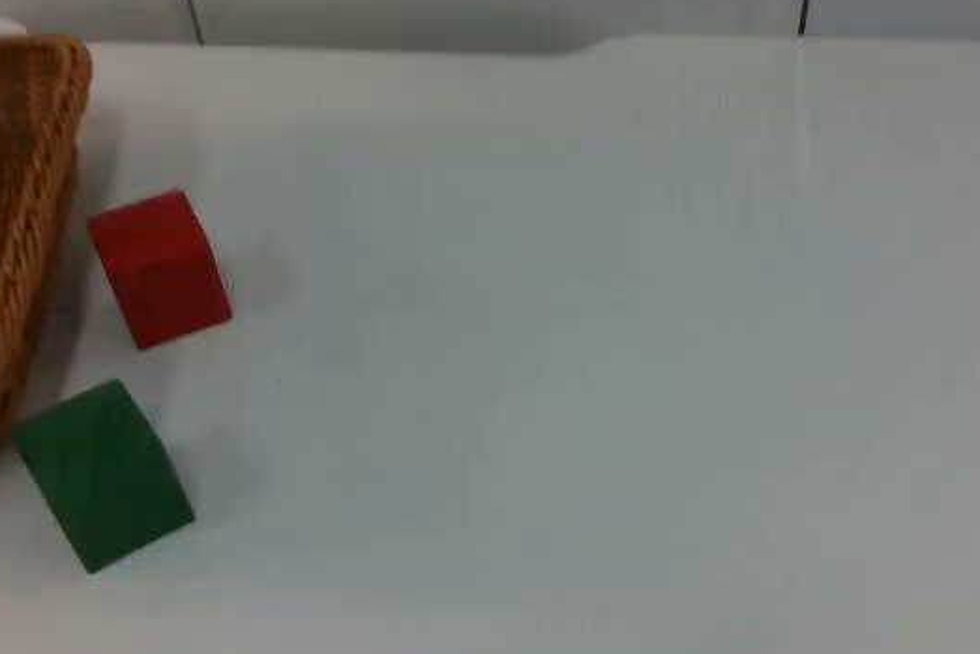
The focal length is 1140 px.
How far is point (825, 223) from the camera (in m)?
0.61
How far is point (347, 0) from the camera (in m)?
0.74
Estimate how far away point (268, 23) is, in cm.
76.2
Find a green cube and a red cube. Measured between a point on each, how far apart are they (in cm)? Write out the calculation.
Green cube: at (98, 463), depth ≈ 45.6 cm
Red cube: at (152, 244), depth ≈ 54.1 cm
Difference across the image ≈ 10.2 cm
Depth difference = 54.1 - 45.6 = 8.5 cm
Straight-line distance = √(difference across the image² + depth difference²) = √(10.2² + 8.5²) = 13.3 cm
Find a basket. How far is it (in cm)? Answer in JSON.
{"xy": [2, 100], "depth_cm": 64.8}
